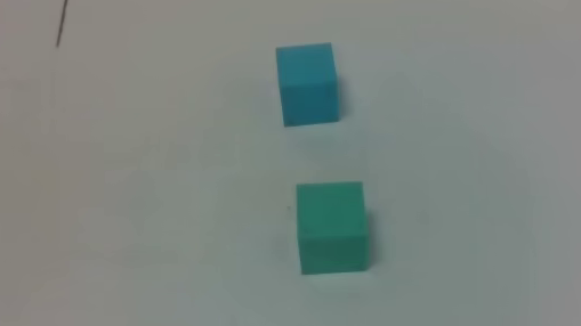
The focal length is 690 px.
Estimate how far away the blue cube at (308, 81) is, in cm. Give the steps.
Physical size ~ 5.5 cm
Opposite edges: (305, 46), (312, 123)
Apparent size = sqrt((312 - 305)**2 + (123 - 46)**2) = 77 px
Distance = focal length * physical size / apparent size = 690 * 5.5 / 77 = 49.3 cm
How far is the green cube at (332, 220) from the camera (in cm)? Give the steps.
Physical size ~ 5.3 cm
Opposite edges: (330, 184), (335, 271)
Apparent size = sqrt((335 - 330)**2 + (271 - 184)**2) = 87 px
Distance = focal length * physical size / apparent size = 690 * 5.3 / 87 = 42.0 cm
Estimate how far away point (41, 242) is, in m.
0.443
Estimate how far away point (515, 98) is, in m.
0.526
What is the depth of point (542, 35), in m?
0.575
